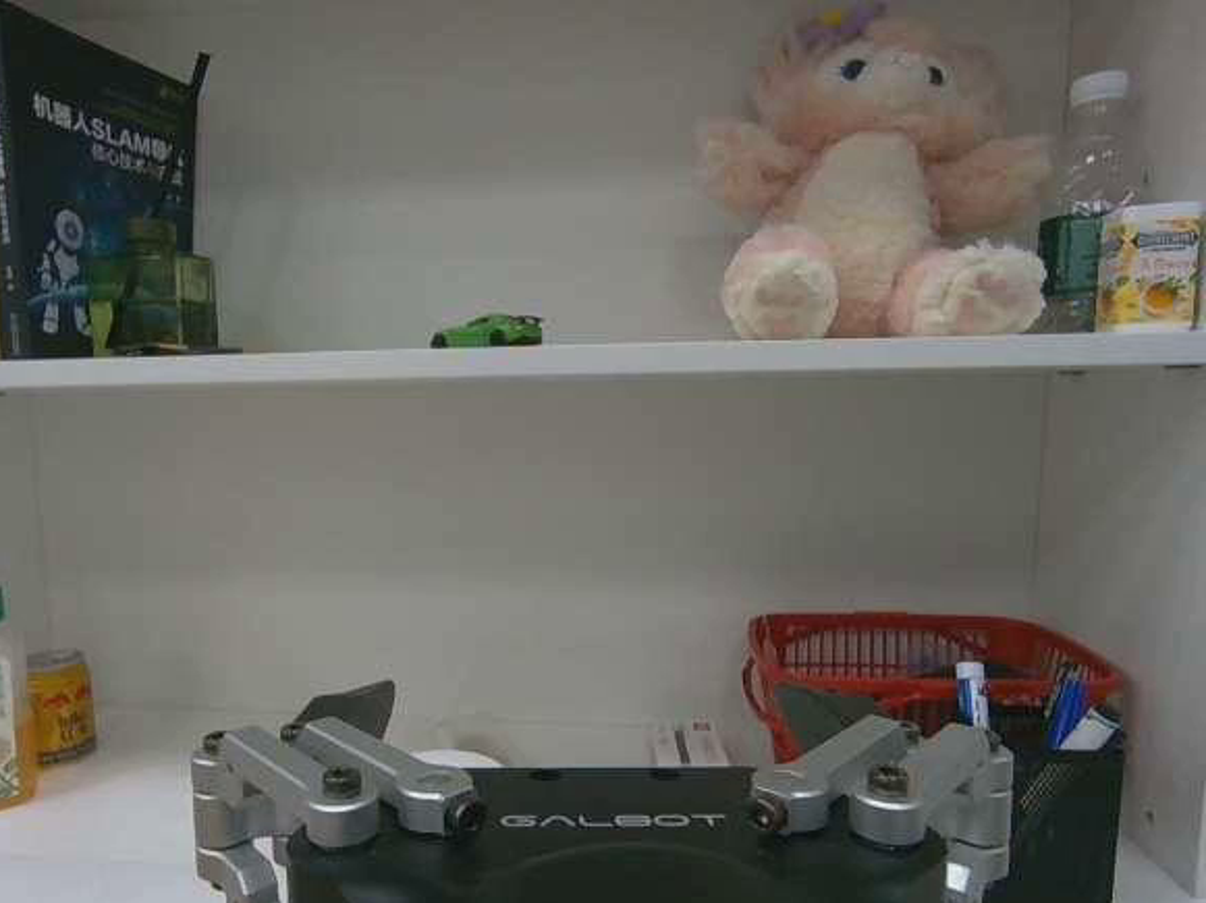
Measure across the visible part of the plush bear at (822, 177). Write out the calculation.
Real size ≈ 23.4 cm
Endpoints: (702, 177), (1047, 177)
Apparent size = 1047 - 702 = 345 px
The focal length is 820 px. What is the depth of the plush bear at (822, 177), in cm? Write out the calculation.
Distance = focal length × real size / apparent size = 820 × 23.4 / 345 = 55.6 cm
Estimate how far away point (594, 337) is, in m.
0.736
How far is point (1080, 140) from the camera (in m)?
0.553
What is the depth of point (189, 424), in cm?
80.1
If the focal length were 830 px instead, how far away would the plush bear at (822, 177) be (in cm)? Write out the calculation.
Distance = focal length × real size / apparent size = 830 × 23.4 / 345 = 56.3 cm
